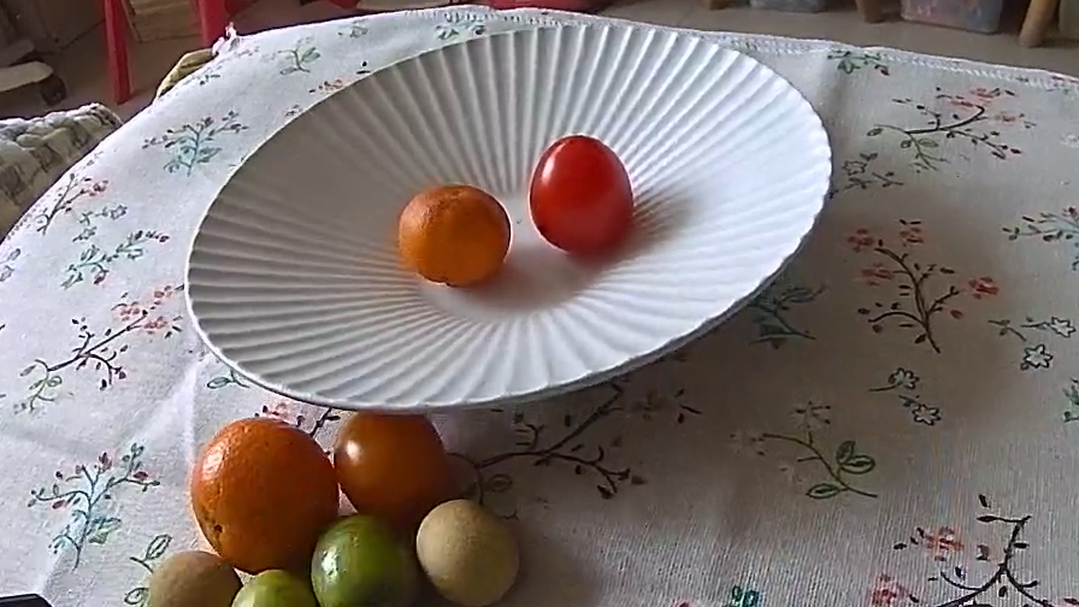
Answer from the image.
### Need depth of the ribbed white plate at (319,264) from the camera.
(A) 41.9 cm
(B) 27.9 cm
(B) 27.9 cm

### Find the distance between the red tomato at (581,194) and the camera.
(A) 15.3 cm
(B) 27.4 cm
(B) 27.4 cm

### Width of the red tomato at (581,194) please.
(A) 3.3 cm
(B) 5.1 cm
(A) 3.3 cm

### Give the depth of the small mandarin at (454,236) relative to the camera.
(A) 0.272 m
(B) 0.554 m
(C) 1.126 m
(A) 0.272 m

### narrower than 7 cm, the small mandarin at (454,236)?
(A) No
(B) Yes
(B) Yes

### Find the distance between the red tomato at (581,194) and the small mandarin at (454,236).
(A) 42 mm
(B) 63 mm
(A) 42 mm

